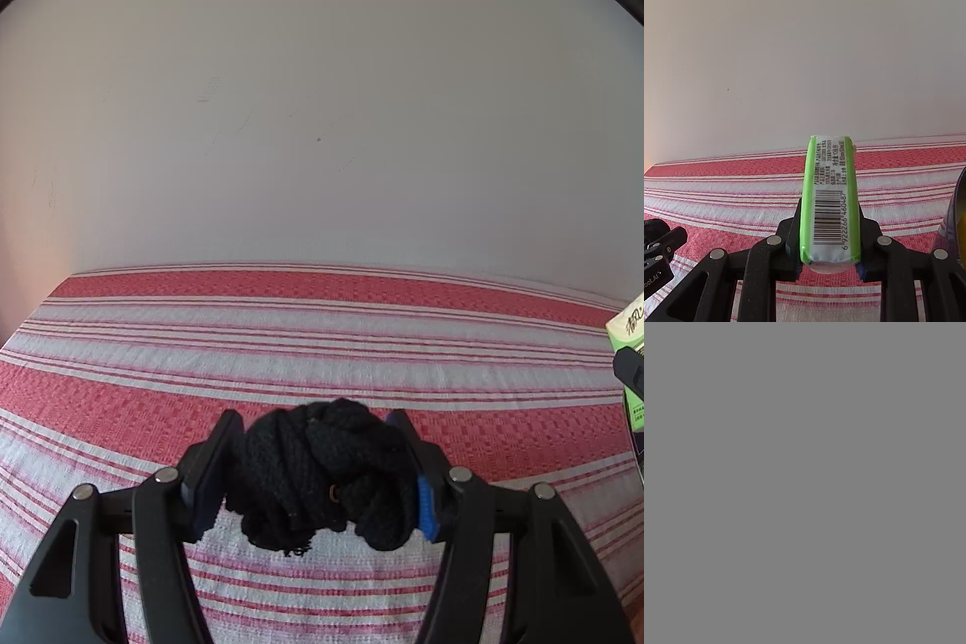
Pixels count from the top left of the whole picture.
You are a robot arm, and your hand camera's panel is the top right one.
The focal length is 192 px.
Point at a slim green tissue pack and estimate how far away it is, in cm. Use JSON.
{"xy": [829, 199], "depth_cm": 8.3}
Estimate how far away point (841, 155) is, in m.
0.099
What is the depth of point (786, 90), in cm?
33.0
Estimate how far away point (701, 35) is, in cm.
27.0
